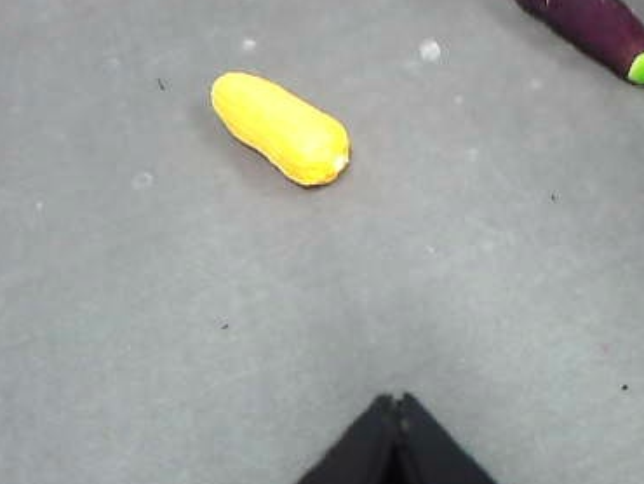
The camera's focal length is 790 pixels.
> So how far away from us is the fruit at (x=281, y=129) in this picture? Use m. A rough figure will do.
0.52 m.
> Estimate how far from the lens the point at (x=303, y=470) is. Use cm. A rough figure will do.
41 cm.
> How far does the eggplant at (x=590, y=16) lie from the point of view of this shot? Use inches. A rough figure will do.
21 in.
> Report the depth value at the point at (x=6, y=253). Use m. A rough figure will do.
0.56 m.
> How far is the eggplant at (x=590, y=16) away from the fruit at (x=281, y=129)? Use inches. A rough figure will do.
9 in.
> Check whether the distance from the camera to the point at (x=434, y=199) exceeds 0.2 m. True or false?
True.
